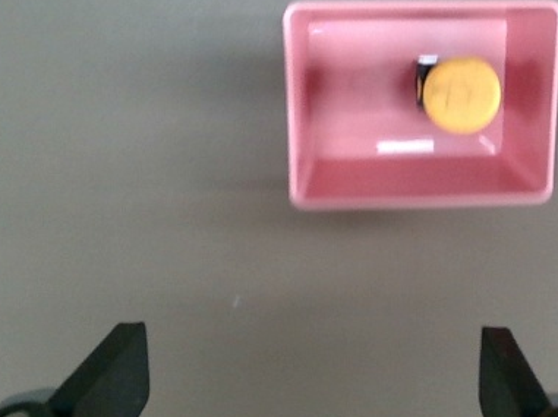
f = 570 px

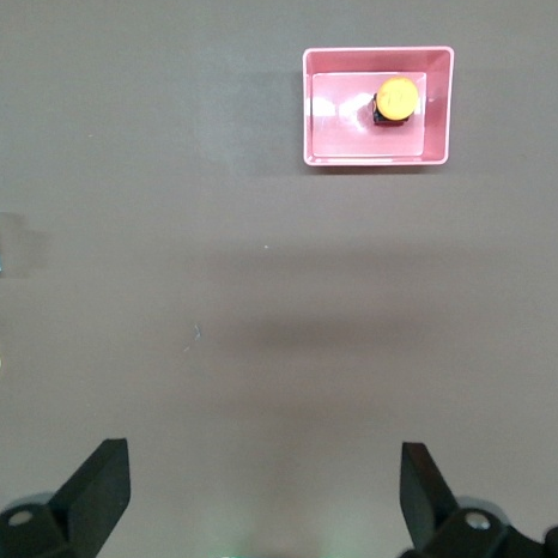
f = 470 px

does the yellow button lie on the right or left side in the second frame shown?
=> right
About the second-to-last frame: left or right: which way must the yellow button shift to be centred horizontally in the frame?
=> left
